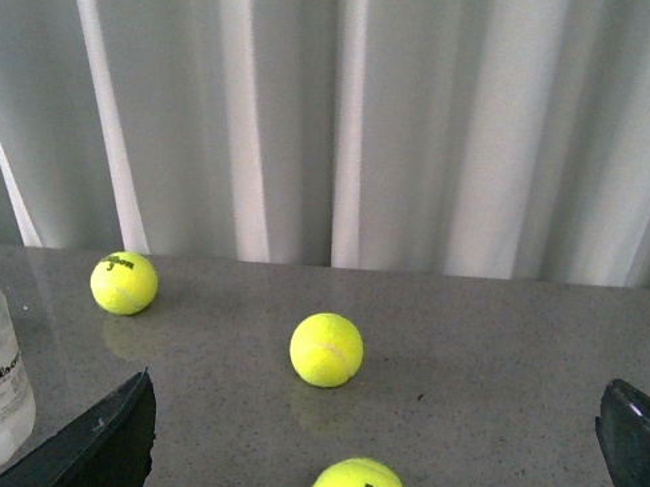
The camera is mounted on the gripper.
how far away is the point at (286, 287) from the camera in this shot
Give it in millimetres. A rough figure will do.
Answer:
About 645 millimetres.
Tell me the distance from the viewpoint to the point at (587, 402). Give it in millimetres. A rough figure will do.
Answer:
About 481 millimetres.
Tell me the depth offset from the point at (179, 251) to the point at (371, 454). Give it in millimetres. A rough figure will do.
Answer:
About -309 millimetres.
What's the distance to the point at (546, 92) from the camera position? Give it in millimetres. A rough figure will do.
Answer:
About 572 millimetres.
